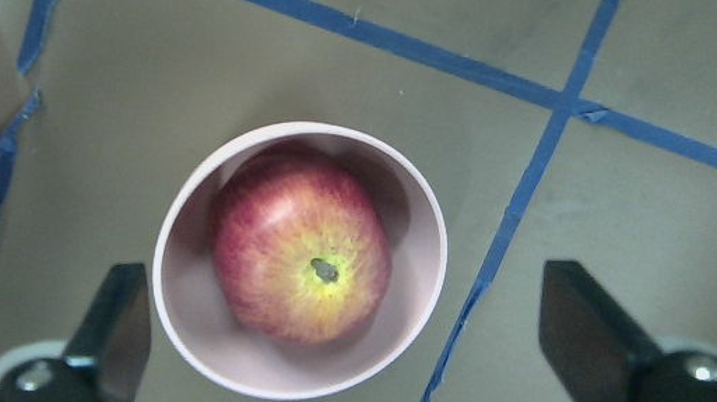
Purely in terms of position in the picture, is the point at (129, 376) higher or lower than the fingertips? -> Lower.
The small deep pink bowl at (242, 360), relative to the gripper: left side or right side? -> Left.
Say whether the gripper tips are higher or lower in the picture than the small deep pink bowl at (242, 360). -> Higher.
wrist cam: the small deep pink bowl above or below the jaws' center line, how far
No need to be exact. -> Down by 84mm.
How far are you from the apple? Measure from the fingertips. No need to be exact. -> 88mm.
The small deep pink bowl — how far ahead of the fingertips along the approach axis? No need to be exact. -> 99mm.
